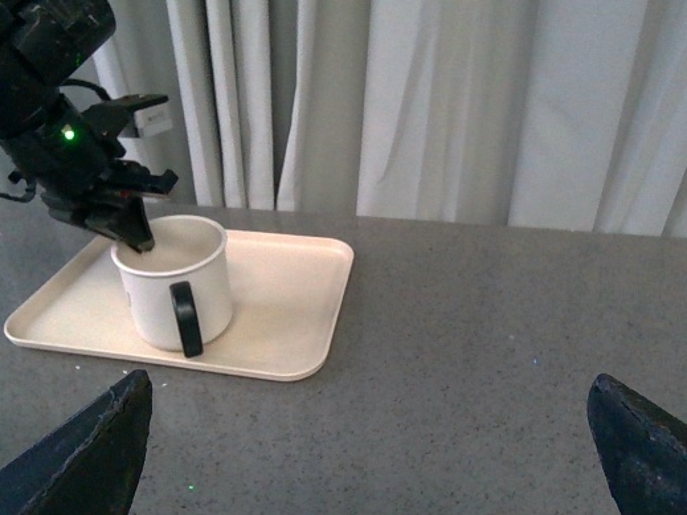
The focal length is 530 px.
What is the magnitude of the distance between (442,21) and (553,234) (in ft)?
0.94

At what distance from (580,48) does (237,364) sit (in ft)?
1.47

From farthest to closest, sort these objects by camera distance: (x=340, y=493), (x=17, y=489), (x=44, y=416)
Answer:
(x=44, y=416), (x=340, y=493), (x=17, y=489)

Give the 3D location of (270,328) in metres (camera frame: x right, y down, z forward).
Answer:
(-0.068, 0.067, 0.488)

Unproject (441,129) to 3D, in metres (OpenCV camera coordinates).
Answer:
(0.110, -0.145, 0.602)

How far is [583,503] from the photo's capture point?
0.34 meters

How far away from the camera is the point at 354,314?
508 millimetres

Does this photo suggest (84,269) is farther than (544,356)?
Yes

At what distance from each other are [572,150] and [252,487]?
480mm

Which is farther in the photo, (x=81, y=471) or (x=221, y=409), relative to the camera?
(x=221, y=409)

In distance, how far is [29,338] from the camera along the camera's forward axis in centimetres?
47.3

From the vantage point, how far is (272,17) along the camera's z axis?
1.903 ft

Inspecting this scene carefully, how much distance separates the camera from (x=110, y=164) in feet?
1.29

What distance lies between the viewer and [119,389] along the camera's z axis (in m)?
0.09

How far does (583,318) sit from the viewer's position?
50.7cm

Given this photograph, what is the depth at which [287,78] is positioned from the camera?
0.61 m

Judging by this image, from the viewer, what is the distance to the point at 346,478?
35.3 cm

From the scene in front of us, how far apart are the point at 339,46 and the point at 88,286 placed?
378mm

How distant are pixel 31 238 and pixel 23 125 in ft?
1.15

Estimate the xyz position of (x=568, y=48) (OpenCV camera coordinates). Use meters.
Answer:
(0.224, -0.208, 0.533)

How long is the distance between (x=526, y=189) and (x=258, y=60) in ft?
1.13

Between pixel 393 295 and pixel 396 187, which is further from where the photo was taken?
pixel 396 187

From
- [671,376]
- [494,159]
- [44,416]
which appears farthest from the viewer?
[494,159]
